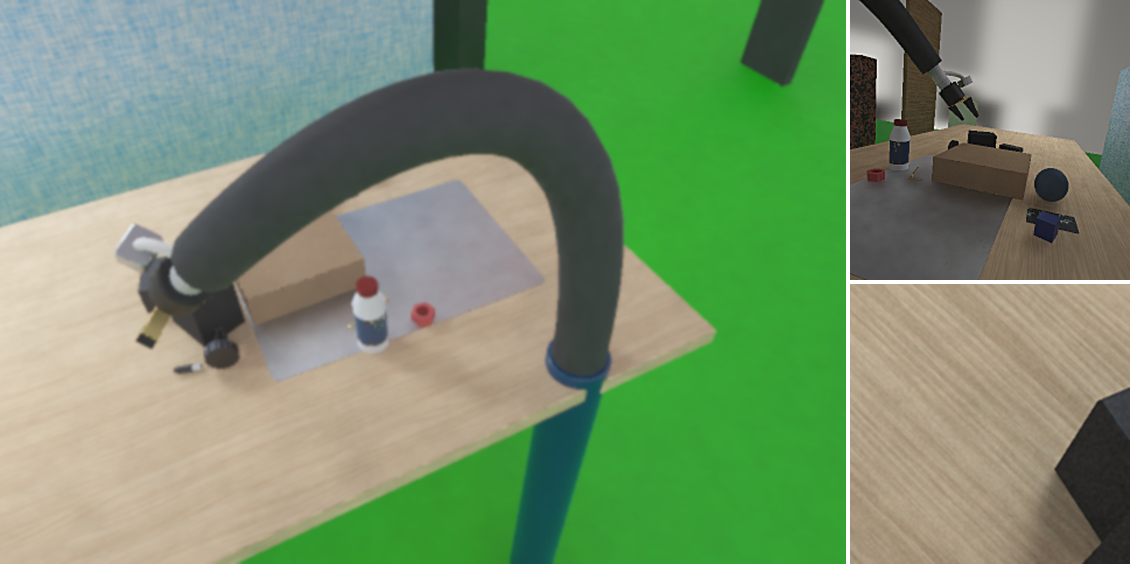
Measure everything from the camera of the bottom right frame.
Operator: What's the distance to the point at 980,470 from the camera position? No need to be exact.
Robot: 27 centimetres
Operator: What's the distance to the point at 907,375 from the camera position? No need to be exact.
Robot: 28 centimetres
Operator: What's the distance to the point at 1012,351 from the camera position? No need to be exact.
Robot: 30 centimetres
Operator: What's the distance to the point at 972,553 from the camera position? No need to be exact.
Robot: 25 centimetres
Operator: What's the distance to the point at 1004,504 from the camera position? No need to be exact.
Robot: 26 centimetres
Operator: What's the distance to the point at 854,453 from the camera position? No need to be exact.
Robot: 26 centimetres
